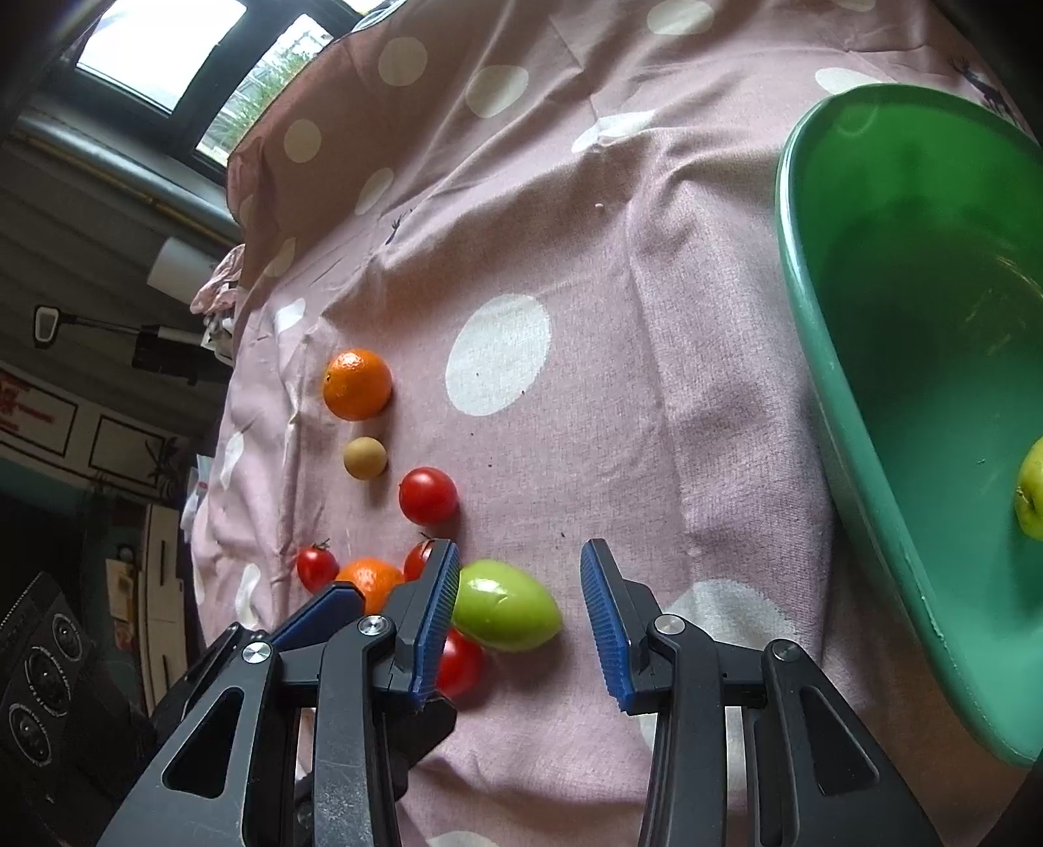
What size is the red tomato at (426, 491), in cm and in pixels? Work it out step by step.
Real size ~ 2.7 cm
Edge pixels: (422, 467), (433, 524)
Size in the image = sqrt((433 - 422)**2 + (524 - 467)**2) = 58 px
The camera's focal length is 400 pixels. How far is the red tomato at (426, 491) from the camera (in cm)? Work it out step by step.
Depth = focal length * real size / size in the image = 400 * 2.7 / 58 = 18.6 cm
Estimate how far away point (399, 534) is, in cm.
21.2
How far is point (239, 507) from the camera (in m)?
0.345
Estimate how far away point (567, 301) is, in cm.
19.2
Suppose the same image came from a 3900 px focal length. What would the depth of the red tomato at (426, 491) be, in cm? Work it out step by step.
Depth = focal length * real size / size in the image = 3900 * 2.7 / 58 = 181.6 cm
